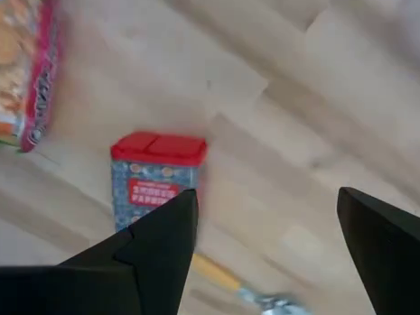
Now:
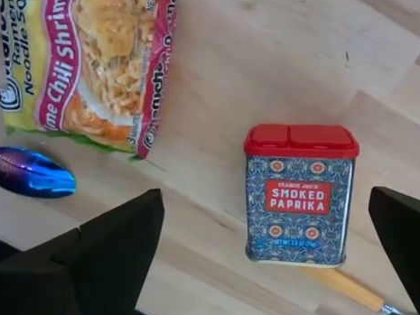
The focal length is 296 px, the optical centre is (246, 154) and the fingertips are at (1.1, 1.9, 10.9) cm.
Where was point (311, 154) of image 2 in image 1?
[161, 161]
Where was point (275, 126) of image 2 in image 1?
[147, 135]
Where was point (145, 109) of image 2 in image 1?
[29, 110]
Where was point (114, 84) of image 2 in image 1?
out of view
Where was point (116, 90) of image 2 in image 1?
out of view
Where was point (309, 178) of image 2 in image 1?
[161, 179]
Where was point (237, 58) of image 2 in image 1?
[120, 76]
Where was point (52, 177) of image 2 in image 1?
out of view
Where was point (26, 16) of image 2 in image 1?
out of view
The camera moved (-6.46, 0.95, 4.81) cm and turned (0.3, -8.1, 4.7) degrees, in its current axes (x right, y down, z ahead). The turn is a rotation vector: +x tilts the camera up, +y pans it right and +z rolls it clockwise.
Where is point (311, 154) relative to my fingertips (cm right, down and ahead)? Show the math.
Same point in image 1: (161, 161)
Lens distortion: small
Without the rotation = (161, 161) rotated by (-0.3, 8.1, -4.7) degrees = (206, 167)
Shift in x = 206 - 311 = -105 px
Pixels from centre = 206 - 246 = -40 px
Depth = (focal length * move right - pixels from centre * move ahead) / shift = (296 * (-6.46) - (-40) * 4.81) / (-105) = (-1912.16 - (-192.4)) / (-105) = -1719.76 / (-105) = 16.4 cm
Right of the camera = (x - centre x) * depth / focal length = (311 - 246) * 16.4 / 296 = 3.6 cm
Down from the camera = (y - centre y) * depth / focal length = (154 - 154) * 16.4 / 296 = 0.0 cm
Offset = (right, down, depth) - fingertips = (3.6, 0.0, 16.4) - (1.1, 1.9, 10.9) = (2.5, -1.9, 5.5) cm
Between the fingers? no
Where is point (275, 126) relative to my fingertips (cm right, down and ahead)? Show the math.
Same point in image 1: (147, 135)
Lens distortion: small
Without the rotation = (147, 135) rotated by (-0.3, 8.1, -4.7) degrees = (191, 143)
Shift in x = 191 - 275 = -84 px
Pixels from centre = 191 - 246 = -55 px
Depth = (focal length * move right - pixels from centre * move ahead) / shift = (296 * (-6.46) - (-55) * 4.81) / (-84) = (-1912.16 - (-264.55)) / (-84) = -1647.61 / (-84) = 19.6 cm
Right of the camera = (x - centre x) * depth / focal length = (275 - 246) * 19.6 / 296 = 1.9 cm
Down from the camera = (y - centre y) * depth / focal length = (126 - 154) * 19.6 / 296 = -1.9 cm
Offset = (right, down, depth) - fingertips = (1.9, -1.9, 19.6) - (1.1, 1.9, 10.9) = (0.8, -3.8, 8.7) cm
Between the fingers? no
